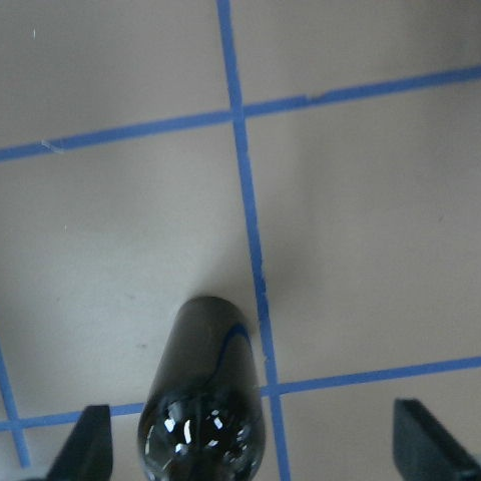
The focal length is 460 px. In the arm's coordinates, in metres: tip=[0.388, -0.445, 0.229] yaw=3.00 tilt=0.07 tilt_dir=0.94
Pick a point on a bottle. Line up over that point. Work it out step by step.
Bottle: at (199, 433)
Where the gripper would land: (239, 266)
Error right in the picture ≈ -0.024 m
Error up in the picture ≈ -0.054 m
Picture right, in the arm's axes = (cos(yaw), sin(yaw)) = (cos(3.00), sin(3.00)) = (-0.990, 0.141)
Picture up, in the arm's axes = (-sin(yaw), cos(yaw)) = (-0.141, -0.990)
Move = error right × picture right + error up × picture up = -0.024 × (-0.990, 0.141) + (-0.054) × (-0.141, -0.990) = (0.031, 0.050) m
Goal = tip + move = (0.388, -0.445) + (0.031, 0.050) = (0.419, -0.395) m
Length of the move = √(0.031² + 0.050²) = 0.059 m
Lined up before moving (within 0.02 m)? 0.059 ≥ 0.02, so no
